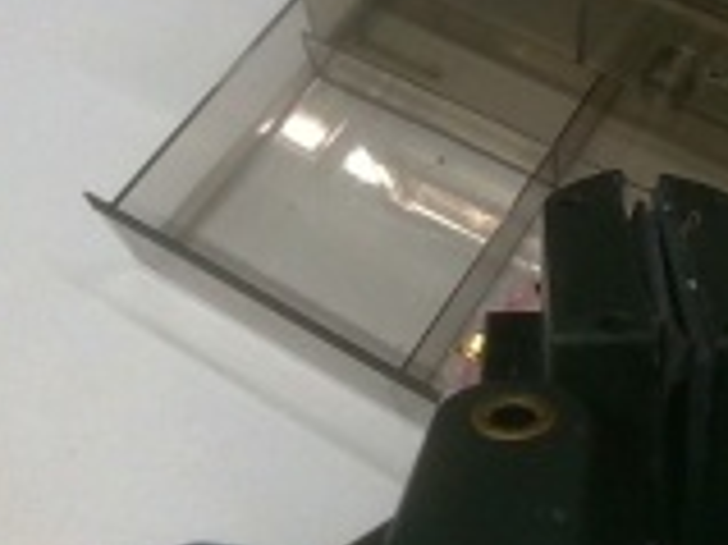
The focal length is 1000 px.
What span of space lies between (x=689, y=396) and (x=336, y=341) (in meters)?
0.128

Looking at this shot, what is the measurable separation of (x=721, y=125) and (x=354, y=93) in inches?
4.24

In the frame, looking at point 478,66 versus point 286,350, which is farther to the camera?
point 478,66

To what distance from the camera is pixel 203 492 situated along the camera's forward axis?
0.730 feet

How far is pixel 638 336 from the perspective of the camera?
0.079 meters

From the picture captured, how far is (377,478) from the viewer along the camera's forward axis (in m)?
0.217

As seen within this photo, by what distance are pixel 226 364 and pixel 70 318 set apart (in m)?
0.040

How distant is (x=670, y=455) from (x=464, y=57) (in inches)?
7.73

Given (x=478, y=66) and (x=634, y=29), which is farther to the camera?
(x=478, y=66)

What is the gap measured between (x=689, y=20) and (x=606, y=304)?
11.3 cm

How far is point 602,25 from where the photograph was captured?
7.70 inches

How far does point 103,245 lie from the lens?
0.844 ft

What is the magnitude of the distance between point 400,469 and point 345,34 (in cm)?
11.8

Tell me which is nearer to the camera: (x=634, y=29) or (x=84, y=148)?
(x=634, y=29)

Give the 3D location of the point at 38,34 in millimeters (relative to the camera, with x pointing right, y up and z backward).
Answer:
(-89, 67, -295)

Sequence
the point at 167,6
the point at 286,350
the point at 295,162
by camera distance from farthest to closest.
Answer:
the point at 167,6 → the point at 295,162 → the point at 286,350

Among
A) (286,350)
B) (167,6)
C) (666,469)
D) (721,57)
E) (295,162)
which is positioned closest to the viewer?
(666,469)

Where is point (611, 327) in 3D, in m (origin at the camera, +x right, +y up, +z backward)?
(0.021, -0.005, -0.082)

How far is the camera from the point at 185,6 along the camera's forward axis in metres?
0.292

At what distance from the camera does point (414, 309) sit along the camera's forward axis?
233mm

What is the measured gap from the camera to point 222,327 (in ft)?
0.790

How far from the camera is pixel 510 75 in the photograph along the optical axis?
0.851 ft

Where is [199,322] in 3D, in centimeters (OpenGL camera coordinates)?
(-3.7, -1.1, -24.2)
